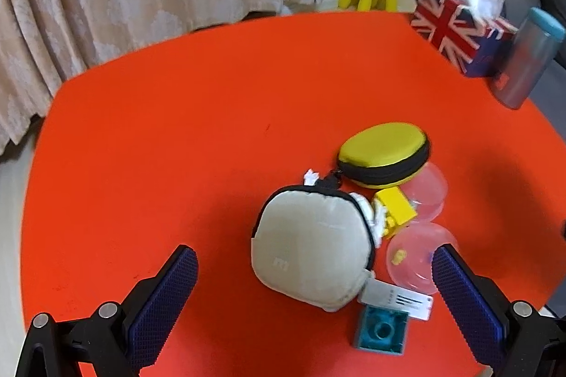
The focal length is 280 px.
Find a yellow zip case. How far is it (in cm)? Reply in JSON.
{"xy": [384, 153], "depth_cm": 20.9}
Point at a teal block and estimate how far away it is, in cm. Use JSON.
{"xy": [382, 331], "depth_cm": 16.6}
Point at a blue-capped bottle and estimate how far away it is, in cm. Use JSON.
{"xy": [527, 61], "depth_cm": 29.6}
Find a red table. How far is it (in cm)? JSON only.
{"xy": [174, 134], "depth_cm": 26.4}
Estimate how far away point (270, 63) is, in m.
0.34
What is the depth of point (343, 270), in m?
0.17
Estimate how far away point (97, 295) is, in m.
0.16
